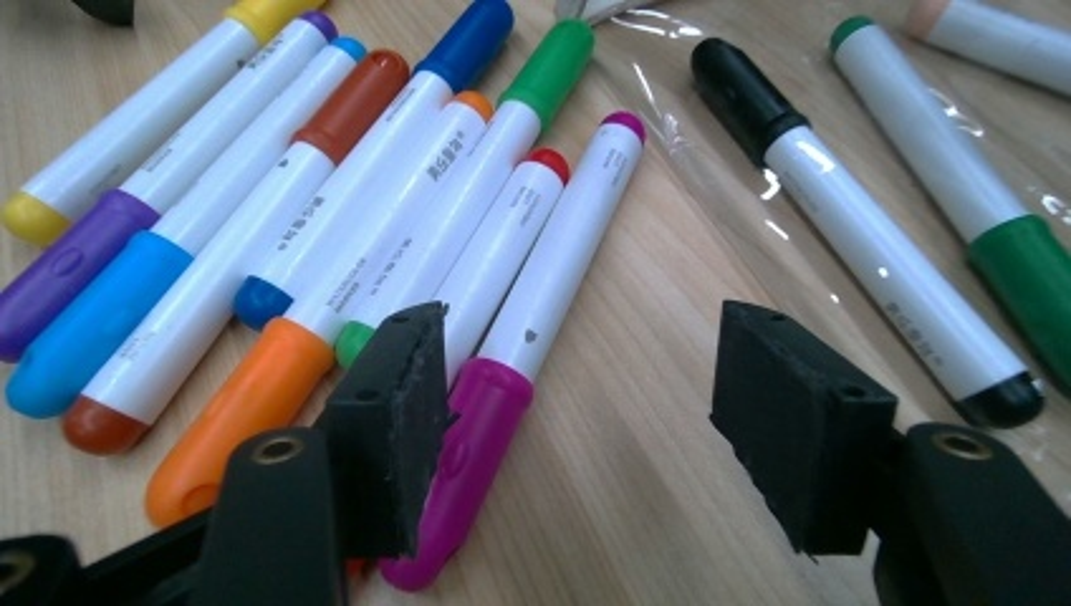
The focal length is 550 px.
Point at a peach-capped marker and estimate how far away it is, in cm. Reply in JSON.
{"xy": [132, 387], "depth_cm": 11.9}
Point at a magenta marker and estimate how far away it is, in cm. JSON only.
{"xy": [493, 392], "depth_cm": 11.6}
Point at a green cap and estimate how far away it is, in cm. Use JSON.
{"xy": [549, 77], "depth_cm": 16.6}
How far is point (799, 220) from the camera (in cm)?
15.8
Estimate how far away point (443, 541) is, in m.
0.104
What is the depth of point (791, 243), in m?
0.154
